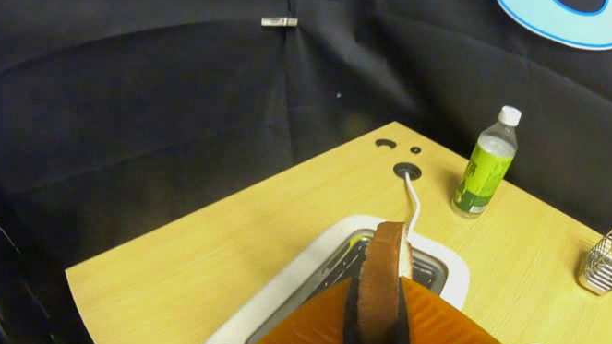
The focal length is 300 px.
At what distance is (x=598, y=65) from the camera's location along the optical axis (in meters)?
0.309

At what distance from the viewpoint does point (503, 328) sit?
0.275 m

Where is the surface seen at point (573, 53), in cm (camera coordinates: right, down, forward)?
(46.1, -25.1, 34.0)

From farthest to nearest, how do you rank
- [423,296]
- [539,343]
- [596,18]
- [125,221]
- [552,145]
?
1. [125,221]
2. [552,145]
3. [596,18]
4. [539,343]
5. [423,296]

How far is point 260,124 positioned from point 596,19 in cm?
86.3

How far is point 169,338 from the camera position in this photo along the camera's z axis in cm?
27.1

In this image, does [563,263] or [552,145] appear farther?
[552,145]

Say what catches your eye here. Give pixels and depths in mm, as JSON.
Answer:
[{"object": "table", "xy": [224, 232], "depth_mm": 424}, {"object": "white toaster", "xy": [298, 279], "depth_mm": 197}]

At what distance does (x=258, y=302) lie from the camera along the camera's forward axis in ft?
0.599

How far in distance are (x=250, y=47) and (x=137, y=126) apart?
0.361 m

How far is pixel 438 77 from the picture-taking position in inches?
23.73

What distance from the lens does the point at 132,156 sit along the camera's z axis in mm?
651

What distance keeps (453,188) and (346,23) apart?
22.08 inches

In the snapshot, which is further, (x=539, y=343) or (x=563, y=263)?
(x=563, y=263)

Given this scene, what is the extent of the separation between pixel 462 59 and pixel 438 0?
16.4 cm

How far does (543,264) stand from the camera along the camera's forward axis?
35.5cm

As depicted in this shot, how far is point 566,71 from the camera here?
0.369 metres

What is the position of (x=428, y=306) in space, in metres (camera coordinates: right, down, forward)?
(0.046, 0.064, 0.105)
